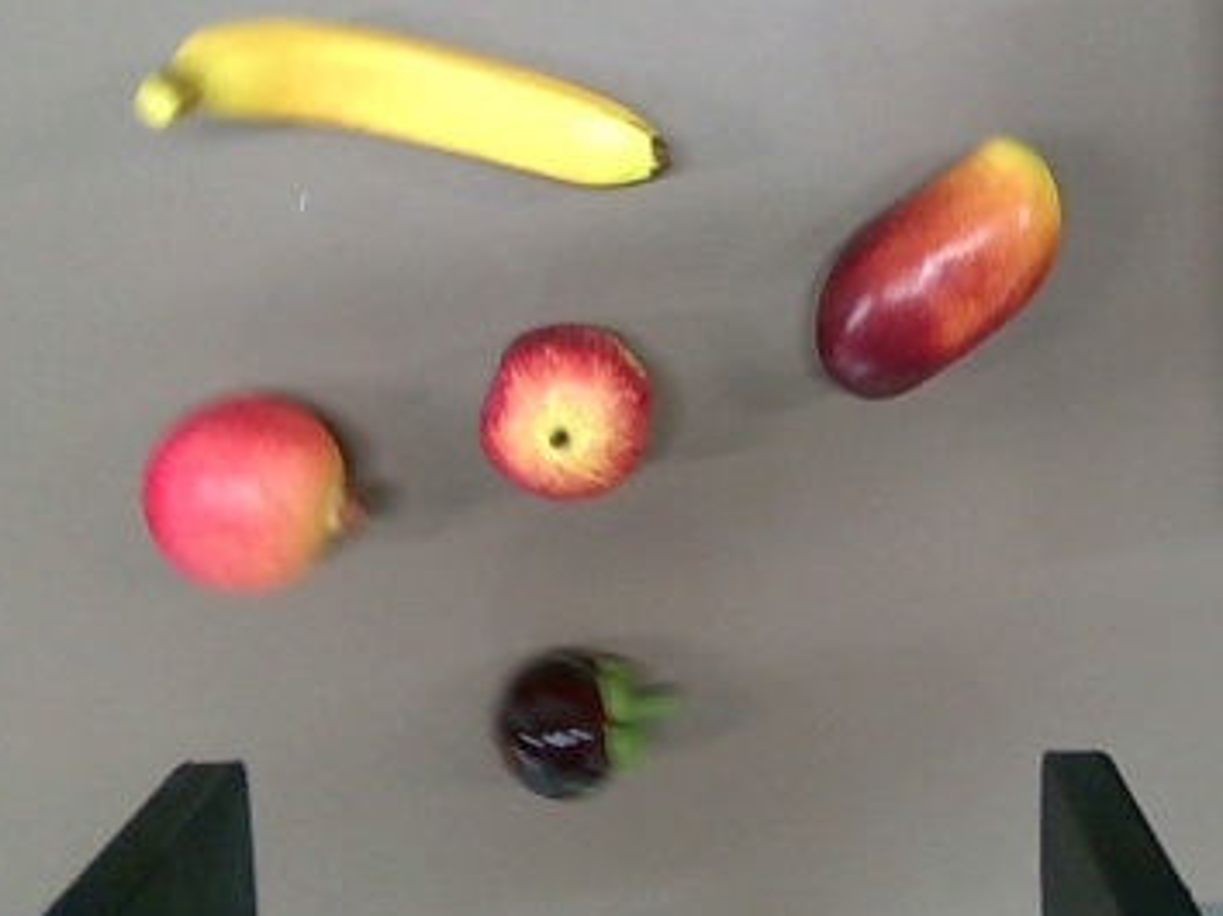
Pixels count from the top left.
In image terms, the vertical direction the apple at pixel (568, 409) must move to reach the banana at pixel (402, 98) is up.
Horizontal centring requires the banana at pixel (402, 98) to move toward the right.
